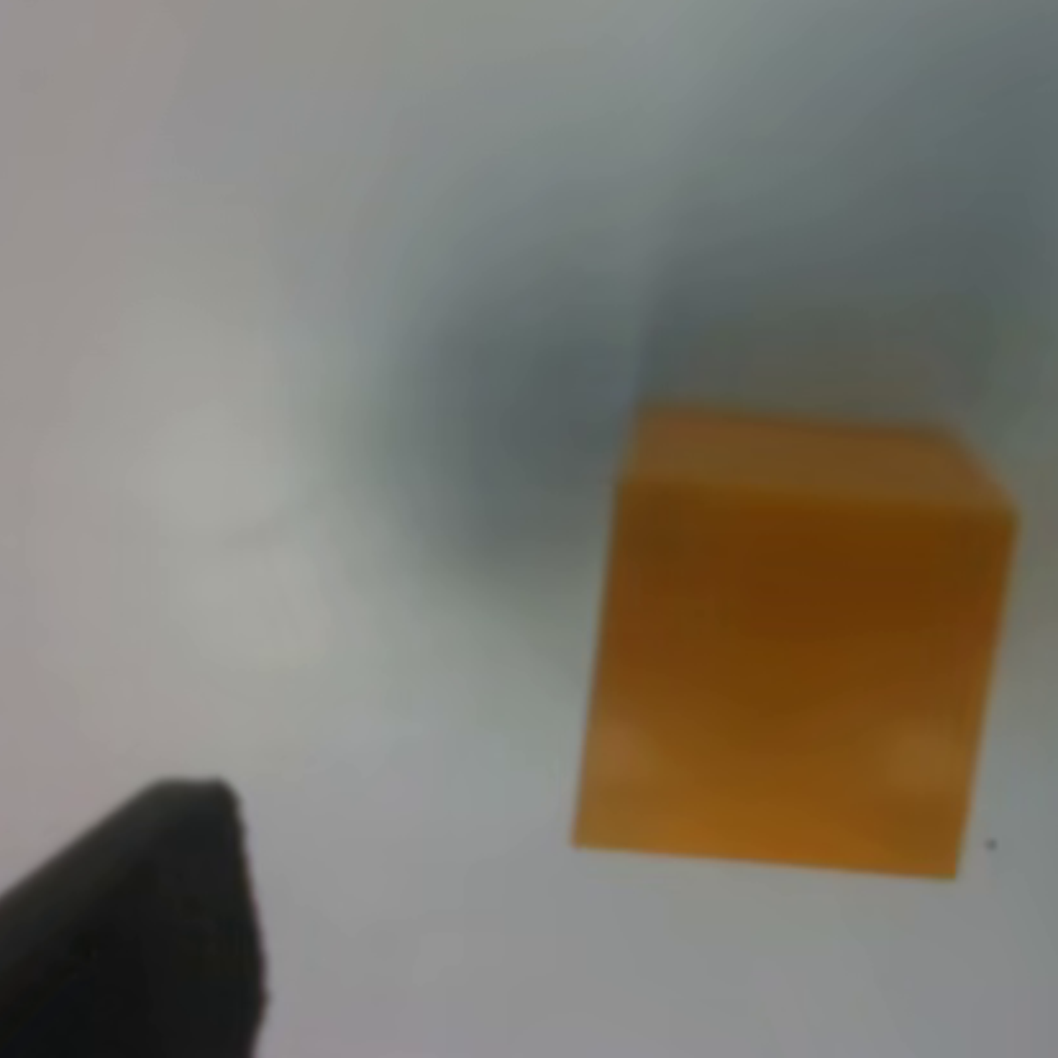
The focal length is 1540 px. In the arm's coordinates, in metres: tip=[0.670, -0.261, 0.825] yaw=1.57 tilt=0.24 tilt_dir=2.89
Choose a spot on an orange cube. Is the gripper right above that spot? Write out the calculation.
Orange cube: at (800, 644)
Spot straight below the gripper: (769, 703)
Error right in the picture: about 0.003 m
Error up in the picture: about 0.006 m
Picture right, in the arm's axes = (cos(yaw), sin(yaw)) = (cos(1.57), sin(1.57)) = (0.001, 1.000)
Picture up, in the arm's axes = (-sin(yaw), cos(yaw)) = (-1.000, 0.001)
Move = error right * picture right + error up * picture up = 0.003 * (0.001, 1.000) + 0.006 * (-1.000, 0.001) = (-0.006, 0.003) m
Goal = tip + move = (0.670, -0.261) + (-0.006, 0.003) = (0.664, -0.258) m
Distance to move = sqrt((-0.006)^2 + 0.003^2) = 0.007 m
Lined up (within 0.02 m)? 0.007 < 0.02, so yes
